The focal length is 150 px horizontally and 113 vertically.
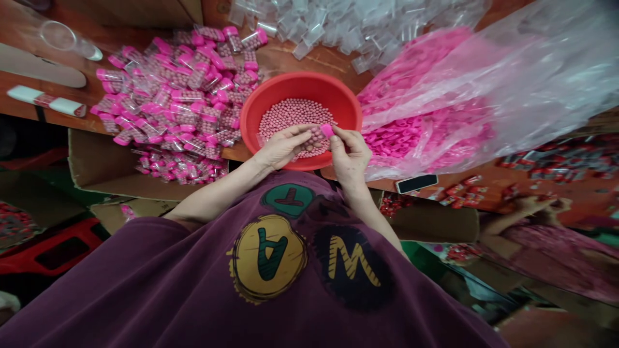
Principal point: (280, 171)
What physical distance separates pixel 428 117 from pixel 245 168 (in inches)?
22.53

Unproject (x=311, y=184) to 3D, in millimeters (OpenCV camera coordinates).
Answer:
(57, 31, 284)

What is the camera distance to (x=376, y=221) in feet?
0.928

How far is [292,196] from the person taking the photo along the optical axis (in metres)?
0.225

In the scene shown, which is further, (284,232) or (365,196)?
(365,196)

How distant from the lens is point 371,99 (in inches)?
17.02

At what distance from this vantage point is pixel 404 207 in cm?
107.9

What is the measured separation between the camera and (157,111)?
1.306 feet

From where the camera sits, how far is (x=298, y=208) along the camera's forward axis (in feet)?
0.691

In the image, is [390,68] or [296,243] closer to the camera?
[296,243]

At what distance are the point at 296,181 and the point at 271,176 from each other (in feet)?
0.323

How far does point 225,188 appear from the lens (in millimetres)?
281

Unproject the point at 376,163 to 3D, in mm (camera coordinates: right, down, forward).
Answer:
(355, -41, 568)

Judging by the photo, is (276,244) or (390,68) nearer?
(276,244)

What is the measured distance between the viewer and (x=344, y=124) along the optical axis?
0.463 m

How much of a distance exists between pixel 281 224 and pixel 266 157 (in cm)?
15.1

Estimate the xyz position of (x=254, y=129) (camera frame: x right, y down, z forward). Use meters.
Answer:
(-0.083, -0.174, 0.483)

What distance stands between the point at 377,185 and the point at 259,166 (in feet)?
1.895

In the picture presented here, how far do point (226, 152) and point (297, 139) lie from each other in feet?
1.106

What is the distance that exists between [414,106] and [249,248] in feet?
1.751

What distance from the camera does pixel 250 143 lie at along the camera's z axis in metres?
0.423

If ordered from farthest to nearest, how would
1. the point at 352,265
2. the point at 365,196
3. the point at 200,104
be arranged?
the point at 200,104 → the point at 365,196 → the point at 352,265

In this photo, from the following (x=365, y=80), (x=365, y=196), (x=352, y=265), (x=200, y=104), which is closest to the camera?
(x=352, y=265)
